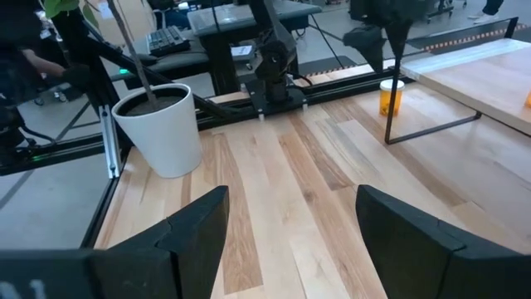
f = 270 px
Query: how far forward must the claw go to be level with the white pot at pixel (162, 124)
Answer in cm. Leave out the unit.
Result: 32.4
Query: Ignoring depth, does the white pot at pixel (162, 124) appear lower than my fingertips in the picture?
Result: no
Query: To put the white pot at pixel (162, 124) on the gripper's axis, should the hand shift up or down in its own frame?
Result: down
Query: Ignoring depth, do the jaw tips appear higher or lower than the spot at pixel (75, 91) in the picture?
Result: lower
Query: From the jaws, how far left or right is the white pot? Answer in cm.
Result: left 18.3
